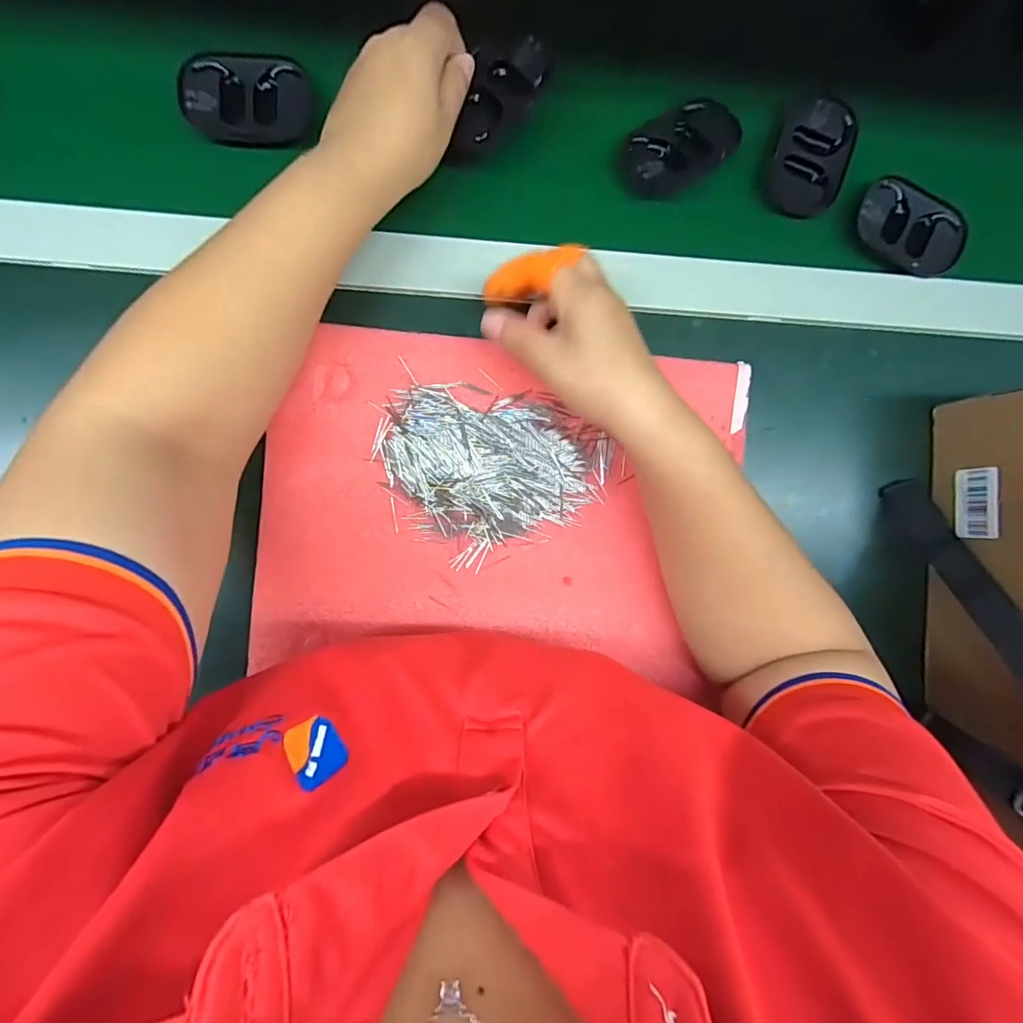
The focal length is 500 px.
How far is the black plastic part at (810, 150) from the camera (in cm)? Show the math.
Endpoints: (834, 96), (790, 217)
Physical span ≈ 9.9 cm
Apparent span = √((834 − 790)² + (217 − 96)²) = 129 px
Depth = focal length × physical span ÷ apparent span = 500 × 9.9 ÷ 129 = 38.4 cm
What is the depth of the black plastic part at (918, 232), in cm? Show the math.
Endpoints: (859, 202), (960, 257)
Physical span ≈ 8.8 cm
Apparent span = √((960 − 859)² + (257 − 202)²) = 115 px
Depth = focal length × physical span ÷ apparent span = 500 × 8.8 ÷ 115 = 38.3 cm
